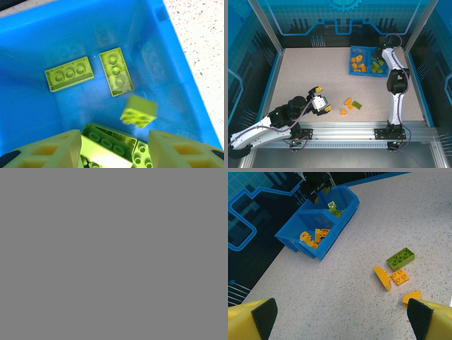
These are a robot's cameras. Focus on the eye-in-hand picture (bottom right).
What's the camera depth reading for the orange square at (399, 277)? Report lengths in cm. A rough figure will do. Use a full sentence.

The distance between the lens and the orange square at (399, 277) is 33 centimeters.

What's the along-axis gap between the gripper tips and the loose green lego at (400, 258)? Report lengths in cm. A rough figure will do. Use a full sentence.

The approach depth from the fingertips to the loose green lego at (400, 258) is about 25 centimeters.

How far must I translate sideways so my jaws align with the orange square at (399, 277)? Report lengths in cm. A rough figure will do. Use a full sentence.

Lining my fingers up with the orange square at (399, 277) takes a sideways move of 14 centimeters to the right.

What lateral offset separates the loose green lego at (400, 258) from the gripper's fingertips? Report lengths in cm. A rough figure will do. Use a full sentence.

To be in line with the loose green lego at (400, 258), the fingertips should slide 15 centimeters to the right.

